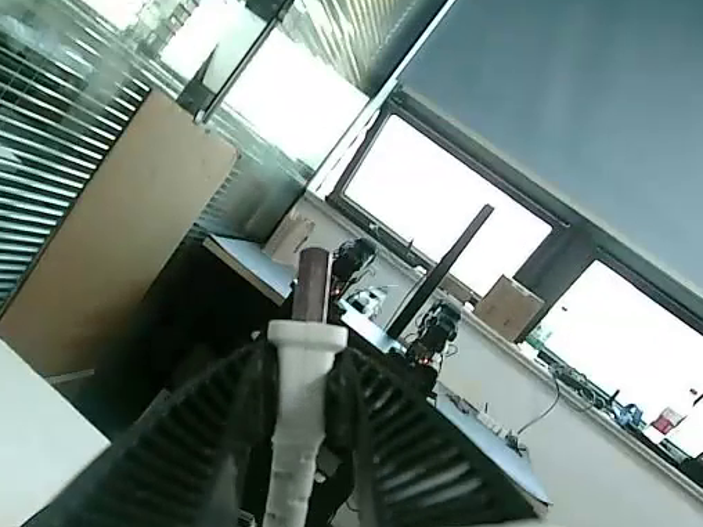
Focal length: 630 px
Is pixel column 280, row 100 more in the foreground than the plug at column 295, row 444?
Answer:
no
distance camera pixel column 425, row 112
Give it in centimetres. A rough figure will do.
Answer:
255 centimetres
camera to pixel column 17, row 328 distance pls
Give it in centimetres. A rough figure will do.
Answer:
127 centimetres
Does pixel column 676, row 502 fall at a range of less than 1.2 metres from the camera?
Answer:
no
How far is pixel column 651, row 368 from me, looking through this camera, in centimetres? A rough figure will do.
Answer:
242 centimetres
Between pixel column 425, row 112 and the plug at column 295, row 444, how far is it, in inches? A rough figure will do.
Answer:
100 inches
